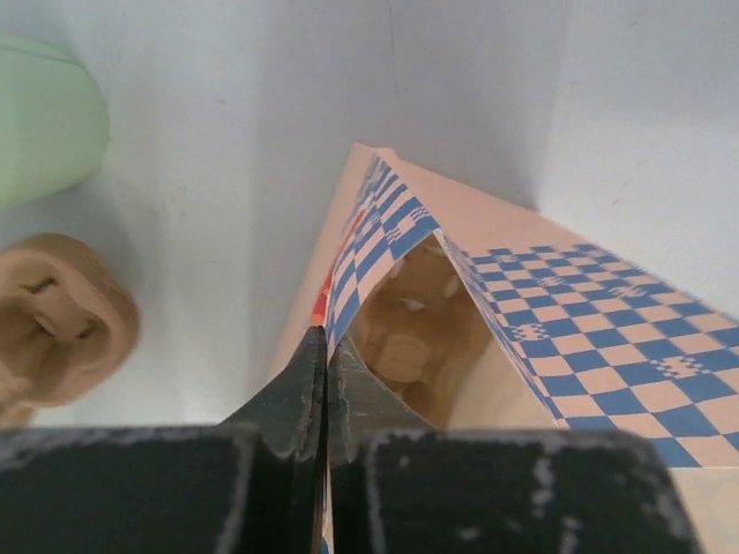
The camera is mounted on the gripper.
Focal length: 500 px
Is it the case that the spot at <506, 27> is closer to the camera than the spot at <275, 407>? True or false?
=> false
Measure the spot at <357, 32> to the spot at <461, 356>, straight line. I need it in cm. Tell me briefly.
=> Best guess: 24.2 centimeters.
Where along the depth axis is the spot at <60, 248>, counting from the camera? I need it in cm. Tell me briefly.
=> It's 30.6 centimeters away.
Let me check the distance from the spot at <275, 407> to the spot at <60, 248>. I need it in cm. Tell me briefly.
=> ~29.0 centimeters
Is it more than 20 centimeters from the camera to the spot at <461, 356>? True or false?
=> true
